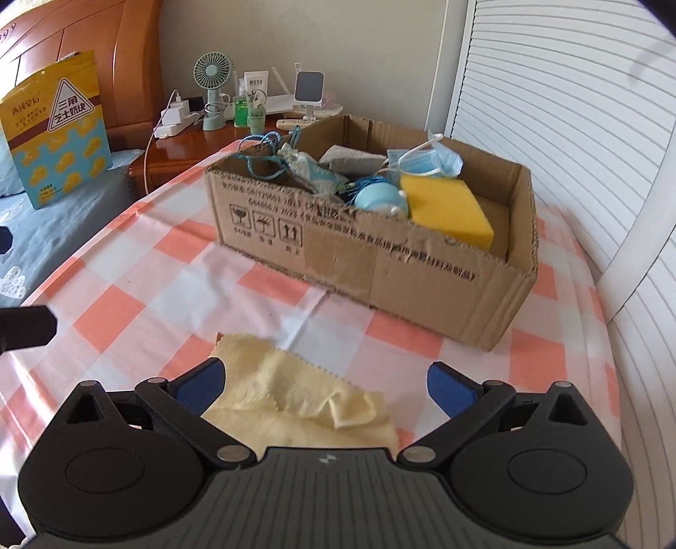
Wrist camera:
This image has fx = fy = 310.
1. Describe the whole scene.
A table with a pink and white checkered cover holds an open cardboard box of mixed items and a crumpled pale yellow cloth. Behind it are a bed with a wooden headboard and a nightstand with a small fan and other items. White slatted panels stand on the right, and black gripper jaws with blue pads are in the foreground.
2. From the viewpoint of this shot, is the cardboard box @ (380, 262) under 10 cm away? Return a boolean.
False
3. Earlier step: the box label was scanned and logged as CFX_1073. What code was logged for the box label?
CFX_1073
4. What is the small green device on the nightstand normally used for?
Blowing cool air
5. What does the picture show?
A black gripper is over a checkered tablecloth that holds a pale yellow cloth and an open cardboard box of assorted items.
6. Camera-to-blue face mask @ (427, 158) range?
31.2 cm
